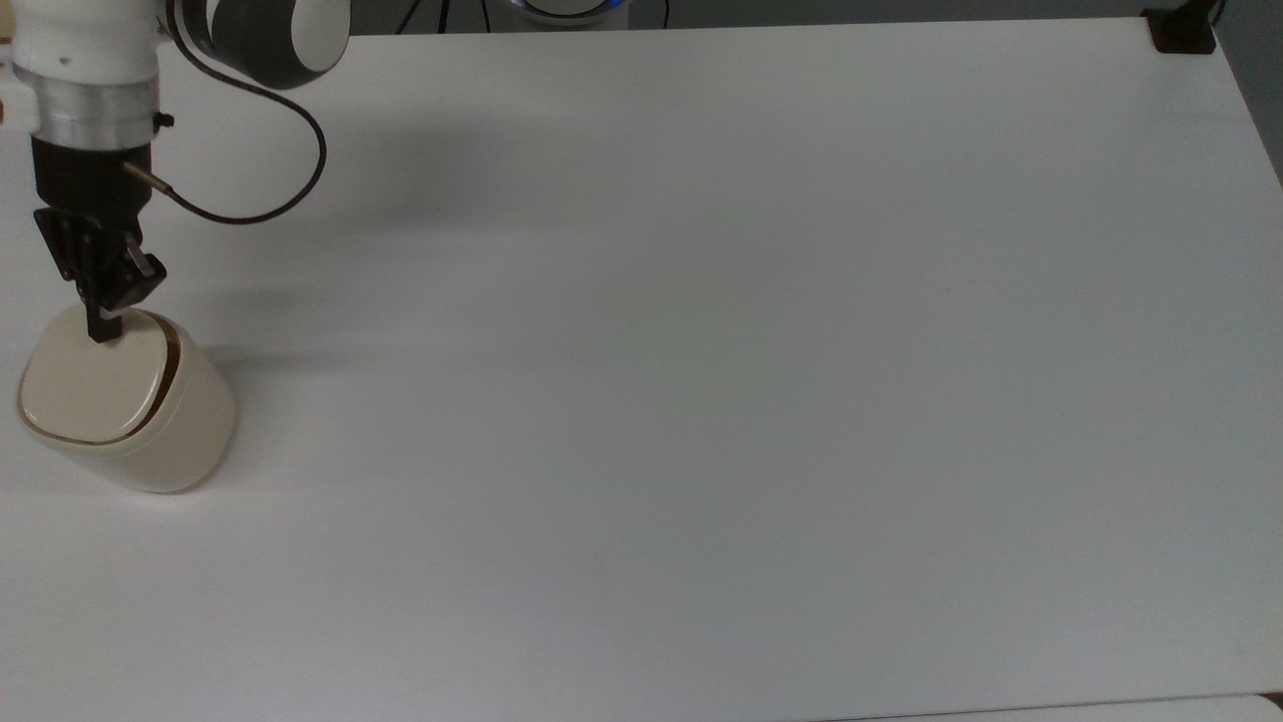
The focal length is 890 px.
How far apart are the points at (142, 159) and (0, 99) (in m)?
0.088
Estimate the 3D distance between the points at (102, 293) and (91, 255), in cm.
4.0
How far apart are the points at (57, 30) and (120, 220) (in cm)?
13.9
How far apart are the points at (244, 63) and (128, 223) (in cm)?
14.9
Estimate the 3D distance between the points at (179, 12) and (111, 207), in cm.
14.6
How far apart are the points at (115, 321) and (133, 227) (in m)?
0.100
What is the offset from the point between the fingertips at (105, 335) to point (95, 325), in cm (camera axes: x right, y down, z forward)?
0.4, -0.7, -1.9
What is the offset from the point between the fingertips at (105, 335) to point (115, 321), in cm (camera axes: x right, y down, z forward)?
1.8, -1.1, -1.6
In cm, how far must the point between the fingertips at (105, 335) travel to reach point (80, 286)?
5.0
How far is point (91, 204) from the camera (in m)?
0.632
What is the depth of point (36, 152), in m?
0.617
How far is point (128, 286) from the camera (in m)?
0.666
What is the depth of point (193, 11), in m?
0.610
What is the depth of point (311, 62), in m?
0.629
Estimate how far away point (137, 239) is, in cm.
66.8
